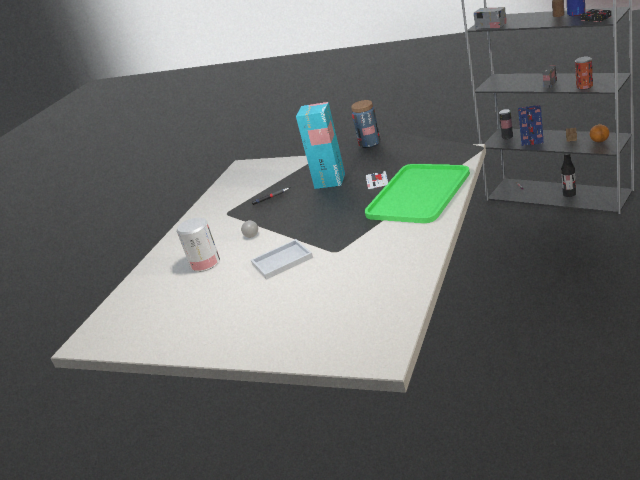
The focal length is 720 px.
the surface at (373, 129) camera range: 207 centimetres
lens-to-card seen at (376, 180) distance: 190 centimetres
depth of the surface at (360, 141): 209 centimetres
the can seen at (198, 244) camera distance: 166 centimetres
range to the tray seen at (418, 193): 178 centimetres
Distance (the surface at (611, 257), the tray seen at (418, 193)): 150 centimetres
